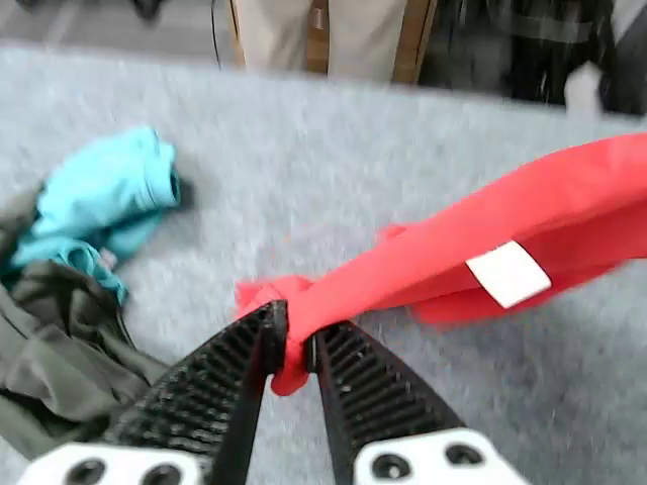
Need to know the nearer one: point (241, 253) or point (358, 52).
point (241, 253)
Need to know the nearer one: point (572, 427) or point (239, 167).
point (572, 427)
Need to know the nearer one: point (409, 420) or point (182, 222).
point (409, 420)
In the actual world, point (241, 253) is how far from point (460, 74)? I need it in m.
about 1.105 metres
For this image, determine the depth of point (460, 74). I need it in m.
about 1.316 metres
